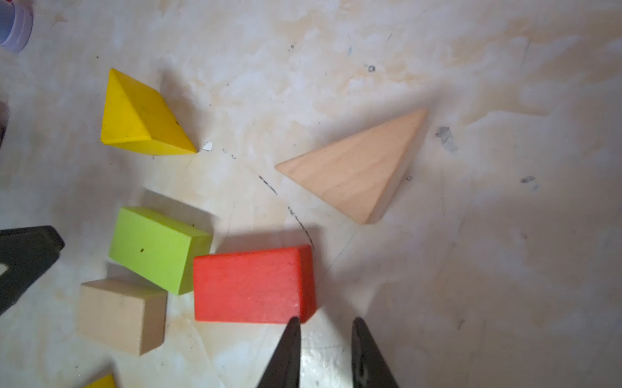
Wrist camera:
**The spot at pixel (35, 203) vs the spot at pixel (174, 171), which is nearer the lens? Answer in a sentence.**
I'd say the spot at pixel (174, 171).

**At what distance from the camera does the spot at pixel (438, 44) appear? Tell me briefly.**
0.103 metres.

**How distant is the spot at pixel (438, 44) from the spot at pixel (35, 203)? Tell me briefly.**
Somewhere around 0.317 metres.

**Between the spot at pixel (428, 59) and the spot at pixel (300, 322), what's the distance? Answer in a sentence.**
The distance is about 0.118 metres.

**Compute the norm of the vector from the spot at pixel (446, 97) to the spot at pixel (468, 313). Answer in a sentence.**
I get 0.081 metres.

